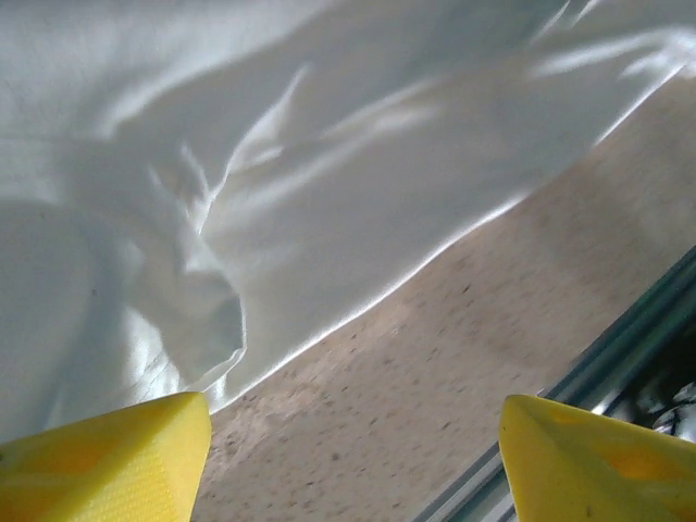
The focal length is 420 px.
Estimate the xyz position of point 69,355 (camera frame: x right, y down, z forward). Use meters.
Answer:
(-0.119, 0.040, 0.178)

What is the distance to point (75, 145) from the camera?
6.90 inches

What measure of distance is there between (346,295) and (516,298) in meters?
0.123

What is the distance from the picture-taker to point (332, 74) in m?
0.220

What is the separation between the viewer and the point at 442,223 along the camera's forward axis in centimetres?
25.2

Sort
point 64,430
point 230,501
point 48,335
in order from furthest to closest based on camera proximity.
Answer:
point 230,501 → point 48,335 → point 64,430

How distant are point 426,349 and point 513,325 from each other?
7.0 centimetres

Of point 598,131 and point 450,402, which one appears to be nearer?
point 450,402

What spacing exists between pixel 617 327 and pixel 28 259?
0.374 m

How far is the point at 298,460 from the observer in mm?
223

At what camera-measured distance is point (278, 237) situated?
21.3 centimetres

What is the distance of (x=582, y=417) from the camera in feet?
0.254

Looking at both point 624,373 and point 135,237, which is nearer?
point 135,237

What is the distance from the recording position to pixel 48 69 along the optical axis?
0.170 m

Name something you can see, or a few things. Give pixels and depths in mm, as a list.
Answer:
- metal rail (641, 326): 330 mm

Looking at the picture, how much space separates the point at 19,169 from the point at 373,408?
0.666ft

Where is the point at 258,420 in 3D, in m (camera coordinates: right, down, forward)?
(-0.045, 0.081, 0.213)

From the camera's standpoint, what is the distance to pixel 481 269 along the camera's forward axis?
0.266 meters
